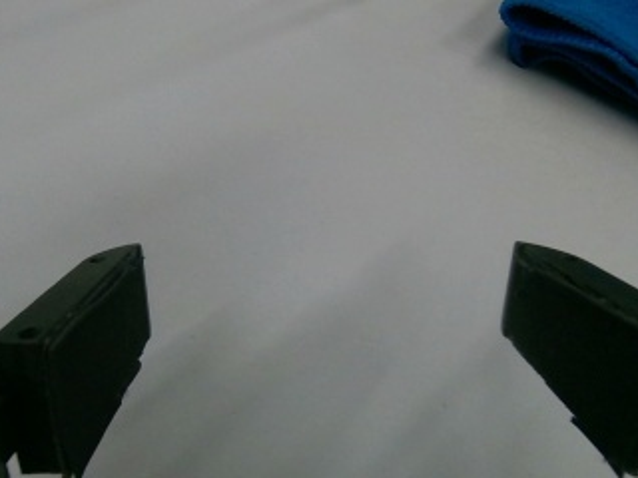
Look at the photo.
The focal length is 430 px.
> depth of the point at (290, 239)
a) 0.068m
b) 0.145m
b
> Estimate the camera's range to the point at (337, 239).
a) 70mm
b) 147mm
b
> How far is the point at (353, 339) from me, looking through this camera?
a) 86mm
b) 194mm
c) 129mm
c
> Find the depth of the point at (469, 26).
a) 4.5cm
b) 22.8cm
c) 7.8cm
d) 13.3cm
b
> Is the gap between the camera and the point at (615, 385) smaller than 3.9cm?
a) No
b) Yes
a
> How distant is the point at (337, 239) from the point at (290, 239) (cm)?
1.6cm
